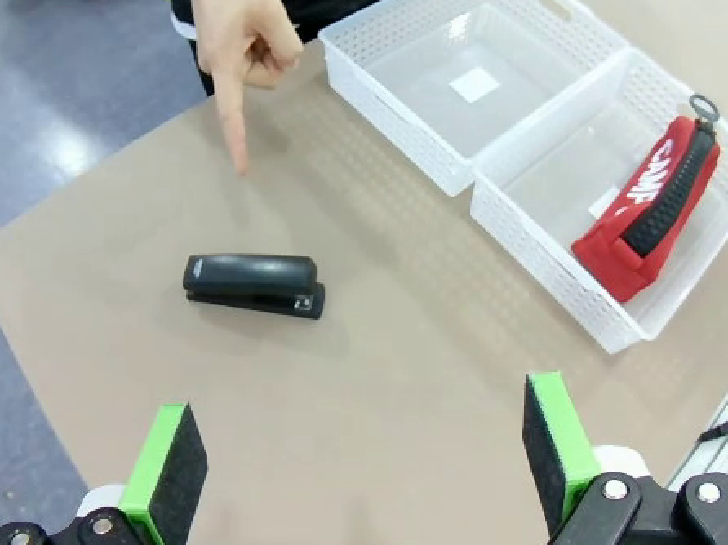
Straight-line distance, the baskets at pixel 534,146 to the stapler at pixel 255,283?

307 mm

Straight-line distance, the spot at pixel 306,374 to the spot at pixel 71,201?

298 mm

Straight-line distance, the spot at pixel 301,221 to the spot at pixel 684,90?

445 mm

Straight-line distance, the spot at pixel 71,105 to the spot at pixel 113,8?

502 mm

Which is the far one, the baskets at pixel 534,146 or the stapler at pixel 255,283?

the baskets

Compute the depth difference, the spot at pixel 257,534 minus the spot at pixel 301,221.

-125 mm

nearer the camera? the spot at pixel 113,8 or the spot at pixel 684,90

the spot at pixel 684,90

